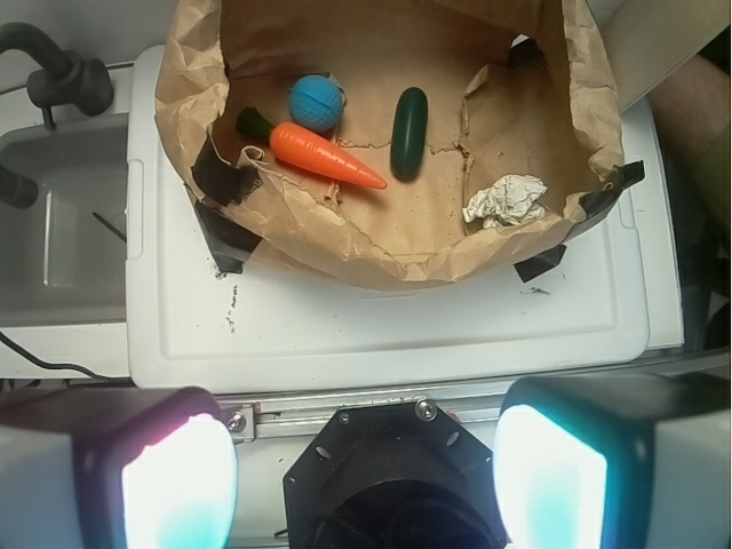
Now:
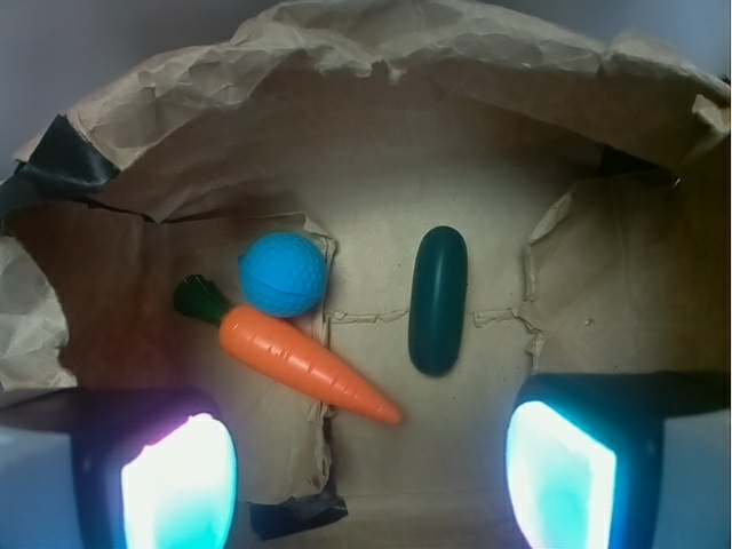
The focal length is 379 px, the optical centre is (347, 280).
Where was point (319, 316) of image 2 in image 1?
[334, 139]
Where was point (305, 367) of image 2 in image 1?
[328, 154]
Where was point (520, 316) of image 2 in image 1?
[459, 145]
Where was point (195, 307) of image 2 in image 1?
[249, 128]
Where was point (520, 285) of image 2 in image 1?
[460, 130]
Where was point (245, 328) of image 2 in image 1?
[288, 132]
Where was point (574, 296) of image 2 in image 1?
[491, 138]
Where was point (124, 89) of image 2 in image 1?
out of view
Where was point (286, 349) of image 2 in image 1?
[315, 144]
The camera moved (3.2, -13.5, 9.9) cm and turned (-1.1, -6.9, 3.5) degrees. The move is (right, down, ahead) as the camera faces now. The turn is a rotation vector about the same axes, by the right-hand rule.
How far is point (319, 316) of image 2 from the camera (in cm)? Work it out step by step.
Match in image 1: (334, 139)
Lens distortion: small
With the camera's turn undone = (334, 139) rotated by (1.1, 6.9, -3.5) degrees = (371, 130)
Parallax in y = 130 - 316 = -186 px
Pixels from centre = 130 - 280 = -150 px
Depth = (focal length · move down - pixels from centre · move ahead) / parallax = (379 · (-13.5) - (-150) · 9.9) / (-186) = (-5116.5 - (-1485)) / (-186) = -3631.5 / (-186) = 19.5 cm
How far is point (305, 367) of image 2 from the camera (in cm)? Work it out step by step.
Match in image 1: (328, 154)
Lens distortion: small
With the camera's turn undone = (328, 154) rotated by (1.1, 6.9, -3.5) degrees = (366, 146)
Parallax in y = 146 - 367 = -221 px
Pixels from centre = 146 - 280 = -134 px
Depth = (focal length · move down - pixels from centre · move ahead) / parallax = (379 · (-13.5) - (-134) · 9.9) / (-221) = (-5116.5 - (-1326.6)) / (-221) = -3789.9 / (-221) = 17.1 cm
